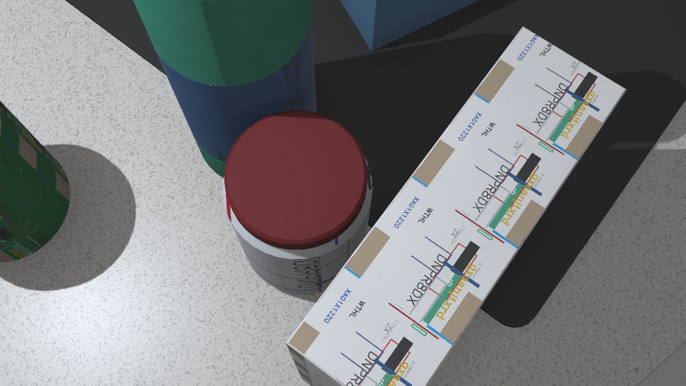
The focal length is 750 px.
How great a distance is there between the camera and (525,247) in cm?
52.4

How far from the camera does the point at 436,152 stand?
365 millimetres

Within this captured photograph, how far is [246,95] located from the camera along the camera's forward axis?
40.2cm

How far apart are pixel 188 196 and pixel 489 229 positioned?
0.257m

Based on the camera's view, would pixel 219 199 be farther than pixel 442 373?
Yes

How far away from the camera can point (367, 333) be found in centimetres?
33.6

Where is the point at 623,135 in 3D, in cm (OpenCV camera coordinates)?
(20.5, -4.2, 55.2)

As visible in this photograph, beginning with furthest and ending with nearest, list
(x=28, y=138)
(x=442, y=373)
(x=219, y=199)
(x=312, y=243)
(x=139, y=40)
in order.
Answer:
(x=139, y=40) → (x=219, y=199) → (x=442, y=373) → (x=28, y=138) → (x=312, y=243)

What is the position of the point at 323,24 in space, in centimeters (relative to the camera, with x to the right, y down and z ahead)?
(-1.5, -12.9, 58.0)

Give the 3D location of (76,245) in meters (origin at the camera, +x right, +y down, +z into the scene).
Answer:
(-0.185, 0.036, 0.524)

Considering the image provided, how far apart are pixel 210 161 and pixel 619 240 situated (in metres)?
0.290

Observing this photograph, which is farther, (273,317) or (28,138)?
(273,317)

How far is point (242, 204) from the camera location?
0.403 metres

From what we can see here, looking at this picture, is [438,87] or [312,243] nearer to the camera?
[312,243]

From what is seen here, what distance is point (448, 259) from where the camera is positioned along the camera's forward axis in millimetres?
348

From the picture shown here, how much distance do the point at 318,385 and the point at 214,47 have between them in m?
0.203

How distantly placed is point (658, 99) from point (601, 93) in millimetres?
215

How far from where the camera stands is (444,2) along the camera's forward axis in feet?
1.847

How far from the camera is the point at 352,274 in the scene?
1.131ft

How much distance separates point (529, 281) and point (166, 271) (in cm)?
24.9

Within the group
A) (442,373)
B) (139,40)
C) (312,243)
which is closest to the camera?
(312,243)

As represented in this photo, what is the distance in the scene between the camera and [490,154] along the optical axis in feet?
1.197

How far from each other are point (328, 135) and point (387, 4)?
14.9cm
